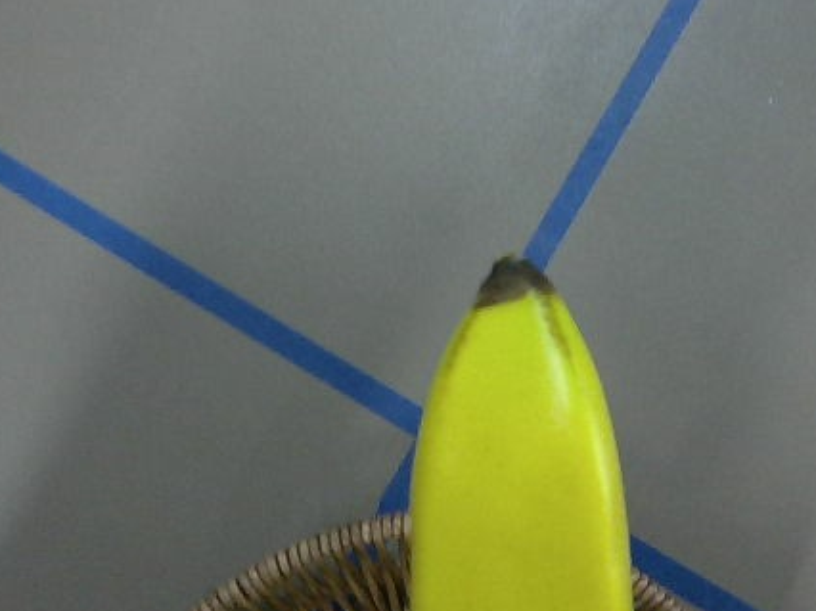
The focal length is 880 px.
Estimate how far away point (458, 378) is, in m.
0.141
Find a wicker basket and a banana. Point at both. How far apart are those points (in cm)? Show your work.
Wicker basket: pixel (317, 604), depth ≈ 28.2 cm
Banana: pixel (520, 531), depth ≈ 12.9 cm
Gap across the image ≈ 9.5 cm
Depth gap = 28.2 − 12.9 = 15.3 cm
Straight-line distance = √(gap across the image² + depth gap²) = √(9.5² + 15.3²) = 18.0 cm
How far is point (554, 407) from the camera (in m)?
0.134
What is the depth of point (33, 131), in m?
0.318
